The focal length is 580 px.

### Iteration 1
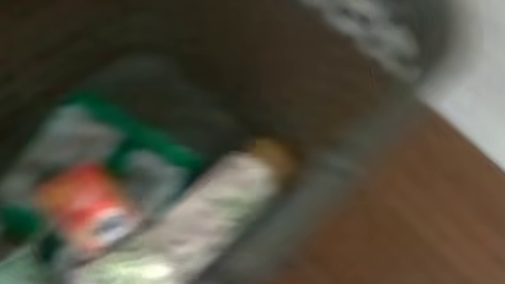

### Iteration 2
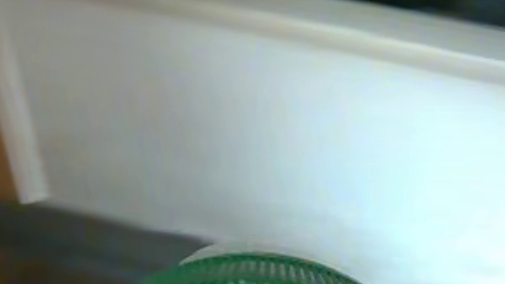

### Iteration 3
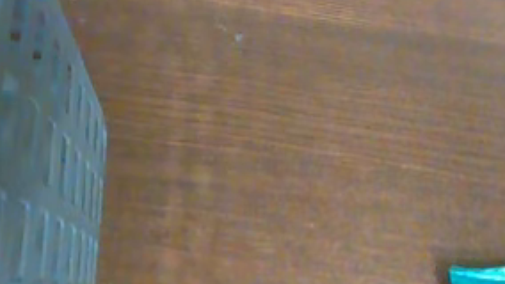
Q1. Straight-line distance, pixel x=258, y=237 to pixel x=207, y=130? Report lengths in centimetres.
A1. About 8.3cm, straight-line.

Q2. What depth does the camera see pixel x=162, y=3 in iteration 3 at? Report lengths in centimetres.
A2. Roughly 43.4cm.

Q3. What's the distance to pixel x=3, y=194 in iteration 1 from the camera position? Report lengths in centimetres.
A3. 50.1cm from the camera.

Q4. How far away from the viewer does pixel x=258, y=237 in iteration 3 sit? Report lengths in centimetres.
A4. Pixel x=258, y=237 in iteration 3 sits about 38.3cm away.

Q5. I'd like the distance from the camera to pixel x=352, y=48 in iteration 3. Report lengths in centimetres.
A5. Depth: 42.1cm.

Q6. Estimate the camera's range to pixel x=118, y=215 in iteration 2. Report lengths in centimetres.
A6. 77.0cm, roughly.

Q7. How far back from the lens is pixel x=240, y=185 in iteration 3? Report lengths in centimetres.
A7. Estimated at 39.3cm.

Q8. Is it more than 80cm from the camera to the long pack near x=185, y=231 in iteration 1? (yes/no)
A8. no

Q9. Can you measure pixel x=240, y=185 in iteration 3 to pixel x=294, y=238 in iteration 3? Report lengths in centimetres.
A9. Looks like 5.1cm.

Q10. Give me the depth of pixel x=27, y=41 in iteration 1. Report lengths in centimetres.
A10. 47.6cm from the camera.

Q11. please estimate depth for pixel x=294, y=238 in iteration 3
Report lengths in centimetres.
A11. 38.2cm from the camera.

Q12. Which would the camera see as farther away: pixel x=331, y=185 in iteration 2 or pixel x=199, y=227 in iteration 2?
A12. Pixel x=199, y=227 in iteration 2 is more distant.

